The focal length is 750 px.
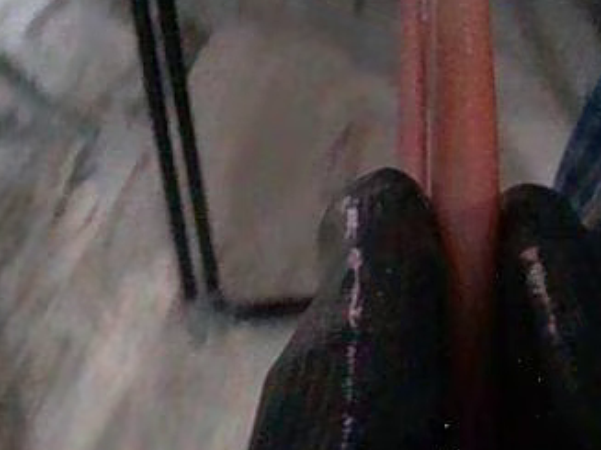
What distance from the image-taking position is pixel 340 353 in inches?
2.45

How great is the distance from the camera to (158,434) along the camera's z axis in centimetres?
80.7

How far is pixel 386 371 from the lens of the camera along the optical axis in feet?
0.20

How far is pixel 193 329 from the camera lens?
2.852 ft

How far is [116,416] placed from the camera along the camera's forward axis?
0.82 meters

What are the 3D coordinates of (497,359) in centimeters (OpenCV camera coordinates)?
(2.0, 1.4, 7.5)

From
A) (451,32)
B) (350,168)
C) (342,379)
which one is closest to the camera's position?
(342,379)

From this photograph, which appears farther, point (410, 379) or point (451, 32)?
point (451, 32)

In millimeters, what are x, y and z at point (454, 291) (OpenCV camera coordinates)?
(17, 7, 78)

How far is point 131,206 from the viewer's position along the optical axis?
3.186ft

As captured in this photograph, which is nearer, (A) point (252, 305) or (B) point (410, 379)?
(B) point (410, 379)

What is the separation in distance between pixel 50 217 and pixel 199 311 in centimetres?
24.2

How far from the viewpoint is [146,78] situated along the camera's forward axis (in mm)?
673

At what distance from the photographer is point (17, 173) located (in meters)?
1.01

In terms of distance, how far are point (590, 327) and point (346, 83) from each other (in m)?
1.02

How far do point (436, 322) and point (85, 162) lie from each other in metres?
1.00

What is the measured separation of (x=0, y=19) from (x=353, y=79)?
45.3 cm

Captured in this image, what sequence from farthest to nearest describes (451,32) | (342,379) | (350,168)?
1. (350,168)
2. (451,32)
3. (342,379)

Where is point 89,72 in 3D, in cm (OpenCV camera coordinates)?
(-30.0, -22.0, 110.4)

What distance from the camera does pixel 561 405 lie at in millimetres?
58

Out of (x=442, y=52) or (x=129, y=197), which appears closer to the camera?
(x=442, y=52)

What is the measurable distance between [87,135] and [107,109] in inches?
2.01

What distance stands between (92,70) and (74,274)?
0.34 metres
